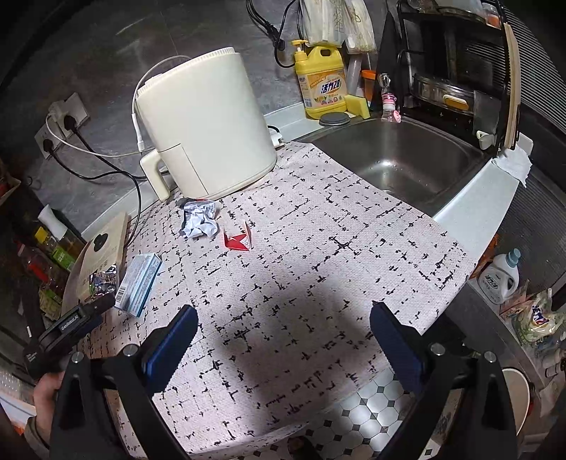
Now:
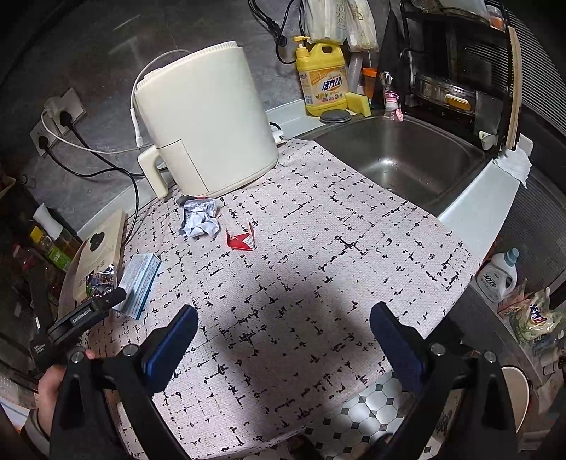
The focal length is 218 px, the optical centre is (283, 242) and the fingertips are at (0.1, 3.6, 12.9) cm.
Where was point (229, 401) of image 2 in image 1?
[222, 396]
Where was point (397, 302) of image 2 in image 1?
[389, 301]
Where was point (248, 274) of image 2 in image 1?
[244, 273]
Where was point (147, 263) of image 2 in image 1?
[148, 263]
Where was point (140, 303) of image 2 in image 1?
[141, 301]
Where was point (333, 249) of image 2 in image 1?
[327, 249]
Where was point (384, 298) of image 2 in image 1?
[376, 297]
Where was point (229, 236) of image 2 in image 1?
[227, 237]
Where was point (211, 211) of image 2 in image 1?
[210, 213]
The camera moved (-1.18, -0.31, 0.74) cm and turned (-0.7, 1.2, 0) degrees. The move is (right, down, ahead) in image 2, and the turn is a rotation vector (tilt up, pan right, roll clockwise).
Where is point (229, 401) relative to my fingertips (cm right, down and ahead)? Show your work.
Match in image 1: (222, 396)
Lens distortion: too large to triangulate
Depth ≈ 17.1 cm
Right of the camera ≈ -5.4 cm
Down from the camera ≈ 16.0 cm
From the fingertips = (right, down, depth) − fingertips = (-5.4, 16.0, 17.1) − (0.1, 3.6, 12.9) = (-5.5, 12.4, 4.2) cm
Between the fingers? no
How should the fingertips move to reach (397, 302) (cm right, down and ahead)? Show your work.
Match in image 1: (389, 301)
Lens distortion: too large to triangulate
Depth ≈ 19.7 cm
Right of the camera ≈ 11.8 cm
Down from the camera ≈ 6.1 cm
From the fingertips = (right, down, depth) − fingertips = (11.8, 6.1, 19.7) − (0.1, 3.6, 12.9) = (11.7, 2.5, 6.8) cm
Between the fingers? no
